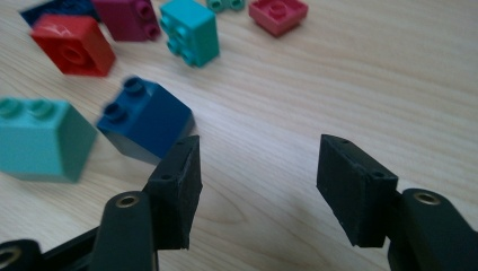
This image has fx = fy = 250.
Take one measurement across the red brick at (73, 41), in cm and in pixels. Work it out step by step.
Actual size ≈ 3.5 cm
Edges: (71, 74), (75, 16)
Size in the image = √((75 − 71)² + (74 − 16)²) = 58 px
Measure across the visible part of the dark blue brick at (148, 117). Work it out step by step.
Actual size ≈ 3.8 cm
Edges: (122, 152), (168, 92)
Size in the image = √((168 − 122)² + (152 − 92)²) = 76 px
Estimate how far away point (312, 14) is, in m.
0.185
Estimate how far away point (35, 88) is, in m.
0.152
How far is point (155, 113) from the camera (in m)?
0.116
